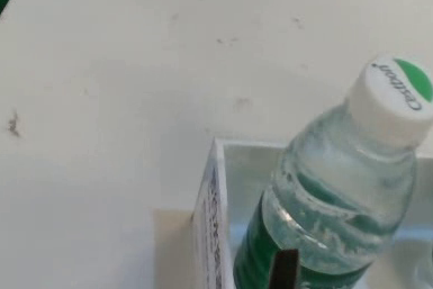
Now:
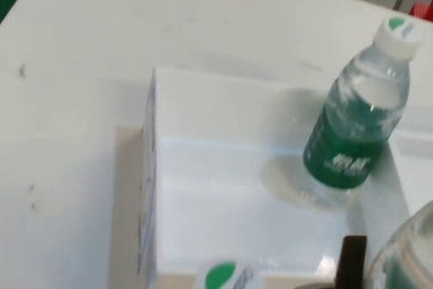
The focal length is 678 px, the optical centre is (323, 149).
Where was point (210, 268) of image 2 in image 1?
out of view
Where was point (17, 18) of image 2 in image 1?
[6, 34]
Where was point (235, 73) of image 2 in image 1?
[315, 105]
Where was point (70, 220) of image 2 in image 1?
out of view
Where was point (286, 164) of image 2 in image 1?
[398, 255]
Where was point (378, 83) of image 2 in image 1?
out of view
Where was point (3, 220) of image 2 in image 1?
out of view
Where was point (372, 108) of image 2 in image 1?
out of view
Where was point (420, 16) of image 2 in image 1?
out of view
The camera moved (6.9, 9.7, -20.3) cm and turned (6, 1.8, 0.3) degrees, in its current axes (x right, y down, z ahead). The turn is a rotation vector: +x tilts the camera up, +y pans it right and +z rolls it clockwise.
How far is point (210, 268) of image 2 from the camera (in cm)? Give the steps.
In image 1: out of view, so can't triangulate
Estimated depth ≈ 29.4 cm
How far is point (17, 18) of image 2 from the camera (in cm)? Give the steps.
In image 1: (6, 34)
Lens distortion: small
With the camera's turn undone = (6, 34) rotated by (-6, -1.8, -0.3) degrees = (-17, 107)
Parallax in y = 107 - 18 = 89 px
Pixels from centre = 107 - 149 = -42 px
Depth = (focal length * move down - pixels from centre * move ahead) / parallax = (678 * 9.7 - (-42) * (-20.3)) / 89 = (6576.6 - 852.6) / 89 = 5724 / 89 = 64.3 cm
